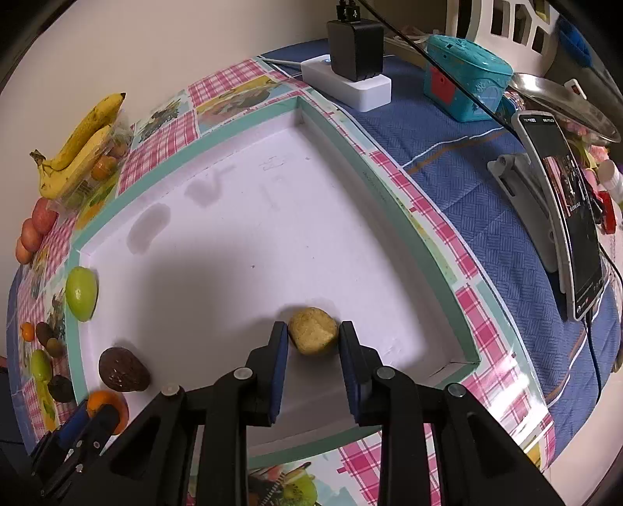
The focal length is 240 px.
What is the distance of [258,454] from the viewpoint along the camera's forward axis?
0.099 metres

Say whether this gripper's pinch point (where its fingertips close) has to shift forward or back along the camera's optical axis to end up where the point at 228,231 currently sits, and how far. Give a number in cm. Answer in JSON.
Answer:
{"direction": "forward", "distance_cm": 3.2}

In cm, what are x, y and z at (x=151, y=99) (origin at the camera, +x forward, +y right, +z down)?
(28.3, -29.4, -31.1)

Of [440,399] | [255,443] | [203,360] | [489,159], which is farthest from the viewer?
[489,159]

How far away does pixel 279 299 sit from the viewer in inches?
5.48

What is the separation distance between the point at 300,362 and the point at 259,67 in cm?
40.6

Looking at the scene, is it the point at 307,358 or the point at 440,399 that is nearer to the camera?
the point at 440,399

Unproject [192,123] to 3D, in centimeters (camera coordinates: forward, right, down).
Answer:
(22.7, -14.4, -17.6)

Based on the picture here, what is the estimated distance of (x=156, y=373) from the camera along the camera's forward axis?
5.24 inches

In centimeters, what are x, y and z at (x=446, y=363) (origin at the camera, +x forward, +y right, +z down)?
(11.2, 7.7, 5.5)

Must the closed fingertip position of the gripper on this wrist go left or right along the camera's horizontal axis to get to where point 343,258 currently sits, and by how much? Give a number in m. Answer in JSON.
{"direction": "right", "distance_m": 0.018}

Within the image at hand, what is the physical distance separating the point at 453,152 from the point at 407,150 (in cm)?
4.2

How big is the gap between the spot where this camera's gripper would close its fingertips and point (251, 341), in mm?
37

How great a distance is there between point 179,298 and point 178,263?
28 mm

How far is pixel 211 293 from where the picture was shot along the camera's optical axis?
14.7 cm

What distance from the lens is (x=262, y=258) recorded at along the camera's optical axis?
0.492 ft

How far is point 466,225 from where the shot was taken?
140 mm

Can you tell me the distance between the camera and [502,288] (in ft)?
0.396

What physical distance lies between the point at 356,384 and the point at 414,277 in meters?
0.077

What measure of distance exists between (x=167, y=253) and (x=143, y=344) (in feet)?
0.245

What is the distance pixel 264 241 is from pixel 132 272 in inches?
5.00

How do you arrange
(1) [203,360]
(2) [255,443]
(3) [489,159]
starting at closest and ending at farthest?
(2) [255,443], (1) [203,360], (3) [489,159]

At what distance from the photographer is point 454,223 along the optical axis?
0.465ft

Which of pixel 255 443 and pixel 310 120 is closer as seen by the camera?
pixel 255 443

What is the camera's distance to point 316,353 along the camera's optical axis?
0.368ft

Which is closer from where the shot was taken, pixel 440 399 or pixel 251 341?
pixel 440 399

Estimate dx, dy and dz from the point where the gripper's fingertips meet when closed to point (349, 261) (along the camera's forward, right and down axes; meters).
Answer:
(0.011, 0.022, -0.040)
